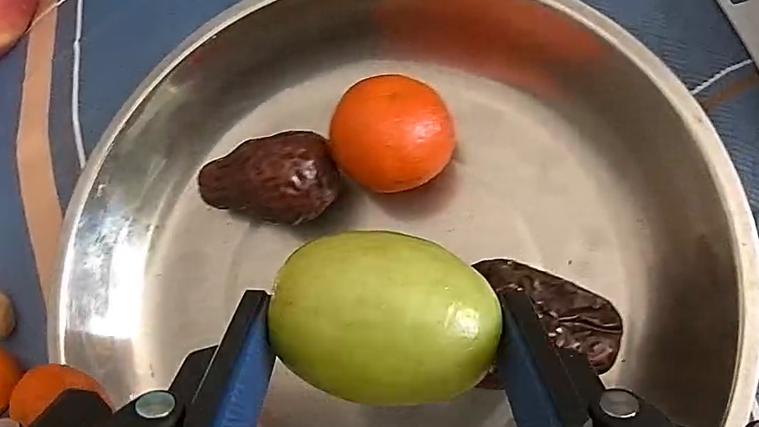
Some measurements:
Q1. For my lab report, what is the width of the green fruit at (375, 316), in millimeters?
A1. about 49 mm

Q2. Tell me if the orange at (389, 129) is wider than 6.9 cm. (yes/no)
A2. no

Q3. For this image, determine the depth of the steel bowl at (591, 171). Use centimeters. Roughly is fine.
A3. about 16 cm

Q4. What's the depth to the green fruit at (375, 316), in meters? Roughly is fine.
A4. about 0.10 m

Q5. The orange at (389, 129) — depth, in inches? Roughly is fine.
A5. about 6 in

